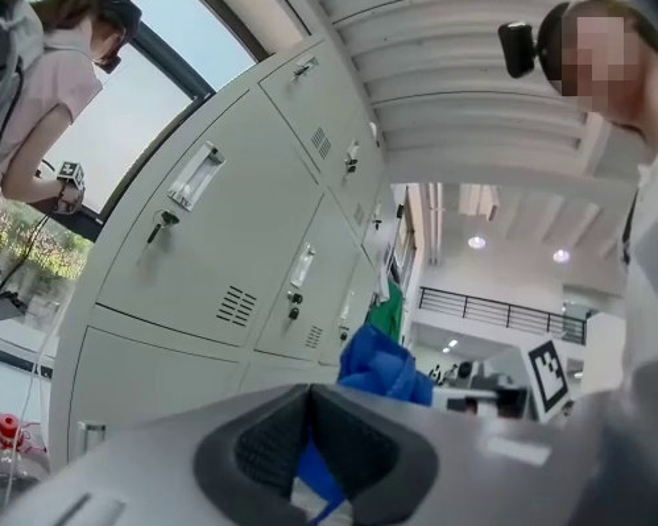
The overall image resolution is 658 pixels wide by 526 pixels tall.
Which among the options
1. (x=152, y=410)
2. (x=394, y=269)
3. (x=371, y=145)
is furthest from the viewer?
(x=394, y=269)

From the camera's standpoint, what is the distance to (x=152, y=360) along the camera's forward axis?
0.196m

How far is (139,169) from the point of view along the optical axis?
0.579 ft

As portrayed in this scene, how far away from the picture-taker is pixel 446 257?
19.847ft

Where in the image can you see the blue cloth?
(313, 477)

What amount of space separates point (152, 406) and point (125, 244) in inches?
9.81

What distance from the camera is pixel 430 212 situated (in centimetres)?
489.8

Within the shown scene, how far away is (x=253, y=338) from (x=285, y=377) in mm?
177

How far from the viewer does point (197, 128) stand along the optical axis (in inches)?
9.13

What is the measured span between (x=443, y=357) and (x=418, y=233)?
180.25 inches

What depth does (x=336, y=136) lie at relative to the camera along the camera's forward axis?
550 mm

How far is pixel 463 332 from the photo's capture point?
524.4 centimetres

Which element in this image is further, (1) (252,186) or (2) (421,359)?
(2) (421,359)

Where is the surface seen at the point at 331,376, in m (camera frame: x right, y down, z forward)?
(0.019, 0.427, 0.679)

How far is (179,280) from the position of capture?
0.778ft

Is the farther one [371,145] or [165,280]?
[371,145]

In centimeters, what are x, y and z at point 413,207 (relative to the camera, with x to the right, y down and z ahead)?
(204.7, -135.6, 470.3)

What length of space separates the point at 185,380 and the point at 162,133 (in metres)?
0.377
